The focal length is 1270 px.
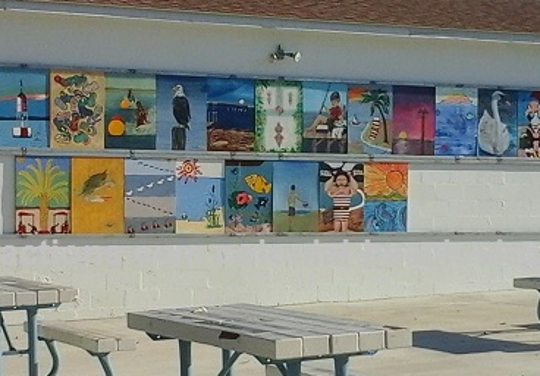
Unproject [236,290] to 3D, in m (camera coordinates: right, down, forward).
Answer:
(-0.38, 1.17, 14.66)

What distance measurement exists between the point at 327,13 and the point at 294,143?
5.36 ft

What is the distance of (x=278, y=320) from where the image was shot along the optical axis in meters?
6.93

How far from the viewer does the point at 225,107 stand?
1455 centimetres

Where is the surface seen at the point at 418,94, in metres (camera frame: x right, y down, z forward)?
(1.85, -1.17, 16.02)

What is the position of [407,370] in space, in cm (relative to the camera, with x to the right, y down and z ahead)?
(110, 147, 1049)

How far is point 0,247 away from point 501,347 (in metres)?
5.12

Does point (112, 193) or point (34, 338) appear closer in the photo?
point (34, 338)

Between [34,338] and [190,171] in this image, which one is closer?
[34,338]

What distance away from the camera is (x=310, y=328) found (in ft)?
21.2

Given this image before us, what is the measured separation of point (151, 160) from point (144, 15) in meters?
1.62

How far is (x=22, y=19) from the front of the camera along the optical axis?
13.2m

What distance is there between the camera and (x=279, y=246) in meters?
15.0

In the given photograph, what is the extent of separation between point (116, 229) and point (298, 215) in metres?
2.39

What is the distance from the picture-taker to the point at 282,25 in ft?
48.0

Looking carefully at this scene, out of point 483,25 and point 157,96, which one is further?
point 483,25

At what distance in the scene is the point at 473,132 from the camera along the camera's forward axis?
16473 millimetres

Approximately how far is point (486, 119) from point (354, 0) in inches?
92.3

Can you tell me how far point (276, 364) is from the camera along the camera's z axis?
21.8ft

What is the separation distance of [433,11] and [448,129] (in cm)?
197

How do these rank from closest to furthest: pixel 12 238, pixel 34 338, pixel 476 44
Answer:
pixel 34 338 → pixel 12 238 → pixel 476 44

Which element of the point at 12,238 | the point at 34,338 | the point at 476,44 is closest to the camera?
the point at 34,338

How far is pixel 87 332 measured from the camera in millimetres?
8634
